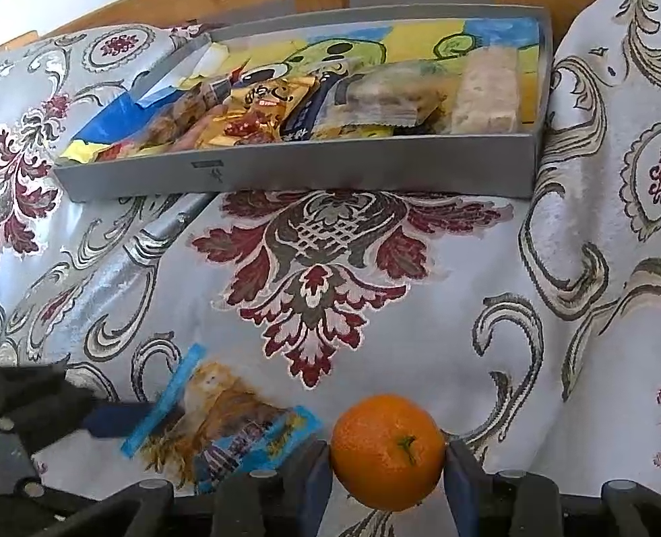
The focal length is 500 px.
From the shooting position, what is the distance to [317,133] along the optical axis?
275mm

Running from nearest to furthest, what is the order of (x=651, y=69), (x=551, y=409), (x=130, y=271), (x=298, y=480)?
(x=298, y=480)
(x=551, y=409)
(x=651, y=69)
(x=130, y=271)

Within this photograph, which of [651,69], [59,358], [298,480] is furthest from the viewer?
[59,358]

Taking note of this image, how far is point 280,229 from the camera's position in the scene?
27.2 centimetres

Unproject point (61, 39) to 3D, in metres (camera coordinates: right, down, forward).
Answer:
(-0.302, -0.261, 0.460)

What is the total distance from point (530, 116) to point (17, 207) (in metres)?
0.404

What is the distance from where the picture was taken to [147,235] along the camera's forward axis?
306mm

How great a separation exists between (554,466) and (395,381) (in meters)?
0.078

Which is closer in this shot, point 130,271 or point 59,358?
point 59,358

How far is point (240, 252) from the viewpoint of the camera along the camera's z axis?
0.277 m

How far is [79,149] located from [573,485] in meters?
0.404

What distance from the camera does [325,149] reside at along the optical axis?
257 mm

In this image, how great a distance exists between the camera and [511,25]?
38.4 centimetres

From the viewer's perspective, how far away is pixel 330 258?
24.2cm

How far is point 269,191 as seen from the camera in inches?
11.81

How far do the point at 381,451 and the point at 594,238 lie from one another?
145 mm

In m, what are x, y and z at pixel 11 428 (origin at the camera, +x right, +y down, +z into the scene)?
(-0.126, 0.056, 0.159)

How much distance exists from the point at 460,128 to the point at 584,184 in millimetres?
66

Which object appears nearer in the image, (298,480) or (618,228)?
(298,480)

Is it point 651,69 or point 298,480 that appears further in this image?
point 651,69

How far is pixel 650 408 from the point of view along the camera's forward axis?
0.414 feet

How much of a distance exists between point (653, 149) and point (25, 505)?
0.299m

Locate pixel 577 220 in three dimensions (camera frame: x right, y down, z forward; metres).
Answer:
(0.107, -0.023, 0.201)
